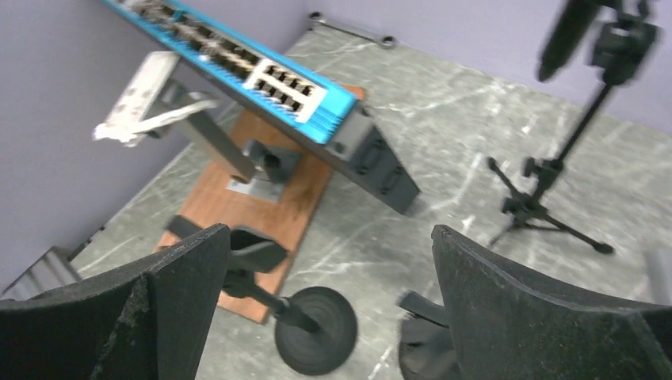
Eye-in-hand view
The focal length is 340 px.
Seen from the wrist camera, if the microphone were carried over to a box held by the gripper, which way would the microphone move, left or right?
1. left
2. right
1
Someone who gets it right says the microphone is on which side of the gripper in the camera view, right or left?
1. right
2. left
1
